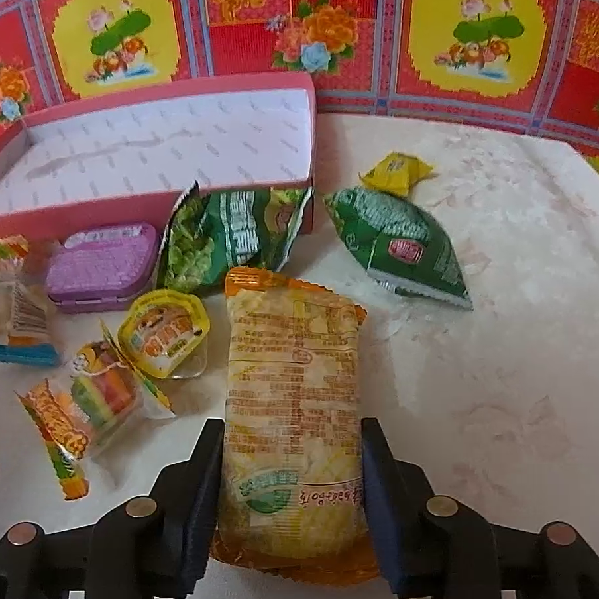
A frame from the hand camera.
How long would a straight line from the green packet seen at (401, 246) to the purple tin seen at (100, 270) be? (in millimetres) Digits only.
130
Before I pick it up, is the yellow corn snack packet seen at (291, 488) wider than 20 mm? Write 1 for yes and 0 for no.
1
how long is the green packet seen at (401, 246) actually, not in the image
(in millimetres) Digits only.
62
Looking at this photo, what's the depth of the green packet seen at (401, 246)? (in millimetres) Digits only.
144
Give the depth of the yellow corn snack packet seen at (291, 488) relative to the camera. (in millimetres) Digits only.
93
